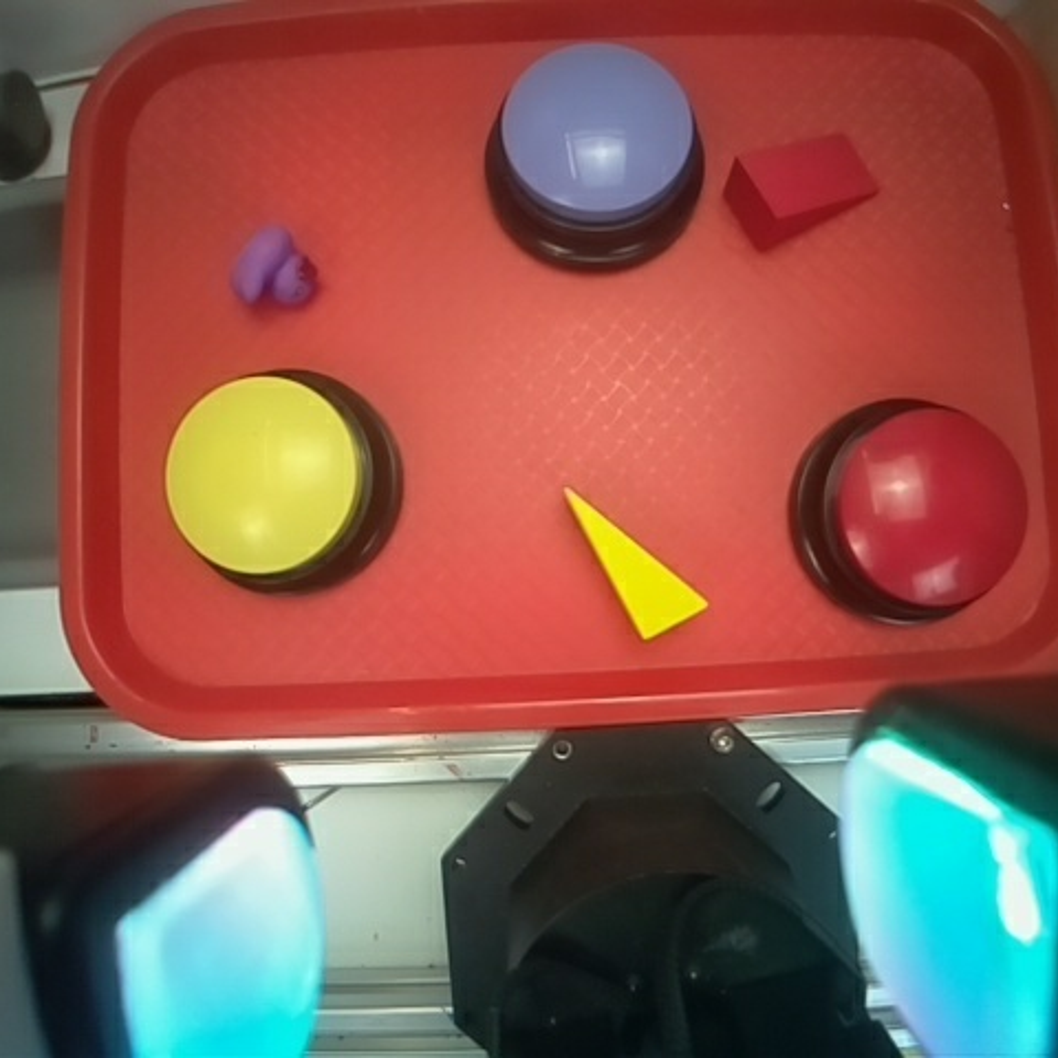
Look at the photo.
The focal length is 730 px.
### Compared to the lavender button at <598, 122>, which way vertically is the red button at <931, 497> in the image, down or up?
down

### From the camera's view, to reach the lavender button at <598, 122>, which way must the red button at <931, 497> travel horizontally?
left

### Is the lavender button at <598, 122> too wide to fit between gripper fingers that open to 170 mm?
No

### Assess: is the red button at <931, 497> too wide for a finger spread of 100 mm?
No

